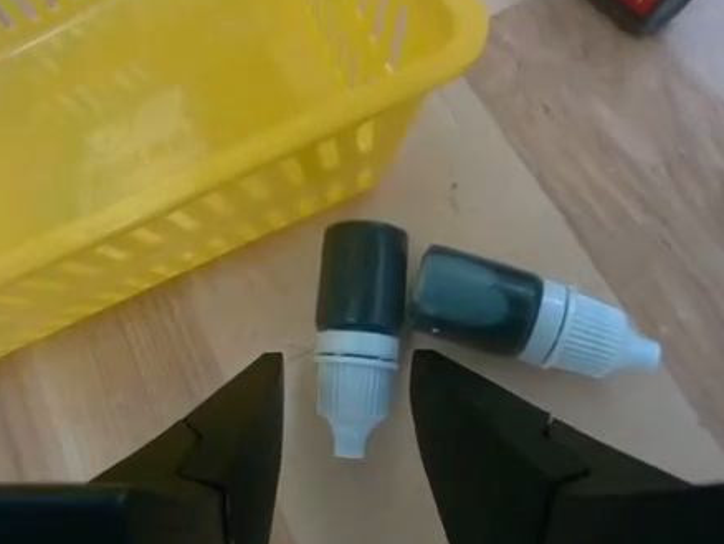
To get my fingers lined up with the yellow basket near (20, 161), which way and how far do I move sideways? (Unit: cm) left: 9.1 cm
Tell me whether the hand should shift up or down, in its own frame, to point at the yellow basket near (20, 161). up
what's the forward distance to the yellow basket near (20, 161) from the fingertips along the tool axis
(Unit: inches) 2.2 in
